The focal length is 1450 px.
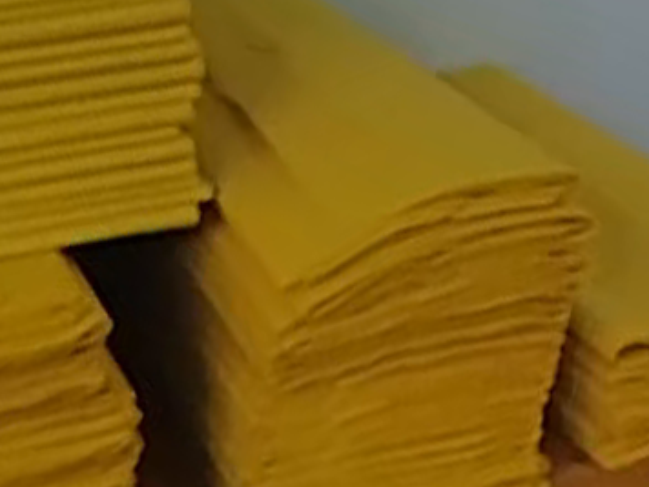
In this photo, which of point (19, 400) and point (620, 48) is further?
point (620, 48)

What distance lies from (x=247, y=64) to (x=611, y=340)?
0.194 metres

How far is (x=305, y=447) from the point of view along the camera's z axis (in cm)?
53.1

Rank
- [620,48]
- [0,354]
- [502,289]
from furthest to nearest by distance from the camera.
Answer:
[620,48] → [502,289] → [0,354]

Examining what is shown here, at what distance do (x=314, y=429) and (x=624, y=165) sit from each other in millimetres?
247

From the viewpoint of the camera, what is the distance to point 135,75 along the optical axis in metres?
0.508

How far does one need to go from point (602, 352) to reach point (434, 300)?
0.323 feet

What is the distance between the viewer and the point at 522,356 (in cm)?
55.0

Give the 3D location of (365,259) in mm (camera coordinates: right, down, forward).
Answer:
(14, 6, 489)

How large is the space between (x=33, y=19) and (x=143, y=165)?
2.59 inches

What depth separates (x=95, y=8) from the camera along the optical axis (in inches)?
19.54

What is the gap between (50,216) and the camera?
51.5 centimetres

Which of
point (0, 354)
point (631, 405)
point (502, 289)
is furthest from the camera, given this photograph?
point (631, 405)

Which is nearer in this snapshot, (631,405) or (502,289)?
(502,289)

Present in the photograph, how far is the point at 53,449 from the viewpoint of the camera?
1.632ft

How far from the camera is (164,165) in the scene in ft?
1.725

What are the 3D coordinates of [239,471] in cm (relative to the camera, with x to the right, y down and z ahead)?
(-3.1, 8.4, 53.6)

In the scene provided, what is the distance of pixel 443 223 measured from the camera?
1.631 feet

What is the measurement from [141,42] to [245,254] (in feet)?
0.277

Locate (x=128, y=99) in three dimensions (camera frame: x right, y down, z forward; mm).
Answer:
(-69, -51, 511)

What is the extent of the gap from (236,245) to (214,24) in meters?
0.143

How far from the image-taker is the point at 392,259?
497 mm

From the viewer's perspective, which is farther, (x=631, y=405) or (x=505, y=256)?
(x=631, y=405)
